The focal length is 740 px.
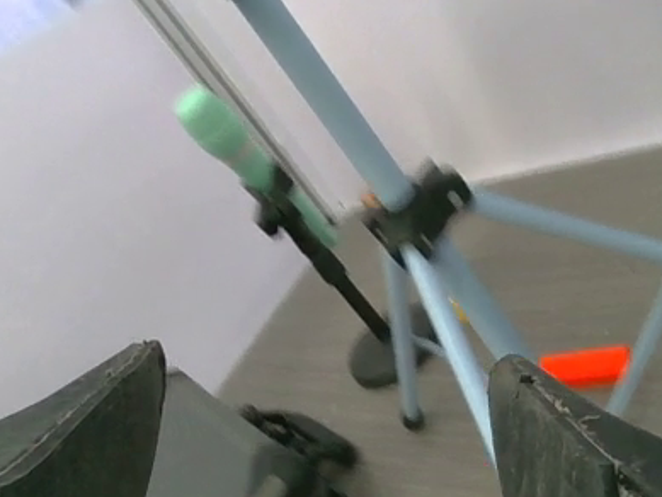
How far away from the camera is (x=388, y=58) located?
92.4 cm

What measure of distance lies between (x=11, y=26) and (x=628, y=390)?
0.467m

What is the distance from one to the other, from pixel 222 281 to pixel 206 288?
0.029 meters

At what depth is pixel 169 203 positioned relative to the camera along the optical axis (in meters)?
1.043

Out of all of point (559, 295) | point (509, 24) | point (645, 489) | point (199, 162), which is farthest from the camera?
point (199, 162)

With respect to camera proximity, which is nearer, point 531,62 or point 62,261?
point 531,62

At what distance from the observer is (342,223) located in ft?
3.723

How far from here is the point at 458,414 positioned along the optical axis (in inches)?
25.66

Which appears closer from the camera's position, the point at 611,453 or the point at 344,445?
the point at 611,453

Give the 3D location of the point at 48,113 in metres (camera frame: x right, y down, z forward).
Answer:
(-0.357, -0.170, 0.937)

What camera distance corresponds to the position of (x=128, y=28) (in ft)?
3.348

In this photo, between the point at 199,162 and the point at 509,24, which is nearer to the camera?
the point at 509,24

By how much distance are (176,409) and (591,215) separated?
0.466 metres

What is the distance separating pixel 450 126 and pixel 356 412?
0.404m

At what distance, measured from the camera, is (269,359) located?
0.943 metres

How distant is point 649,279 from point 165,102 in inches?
27.54

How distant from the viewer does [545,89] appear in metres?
0.836

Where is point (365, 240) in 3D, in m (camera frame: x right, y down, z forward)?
(0.048, -0.010, 1.039)

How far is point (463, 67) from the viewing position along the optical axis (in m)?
0.875

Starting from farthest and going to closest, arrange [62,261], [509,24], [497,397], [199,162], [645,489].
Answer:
1. [199,162]
2. [62,261]
3. [509,24]
4. [497,397]
5. [645,489]

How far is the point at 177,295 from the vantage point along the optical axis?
3.411 ft

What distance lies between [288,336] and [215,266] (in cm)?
19.5

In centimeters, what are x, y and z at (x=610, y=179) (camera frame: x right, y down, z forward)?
(29.8, -7.3, 78.4)
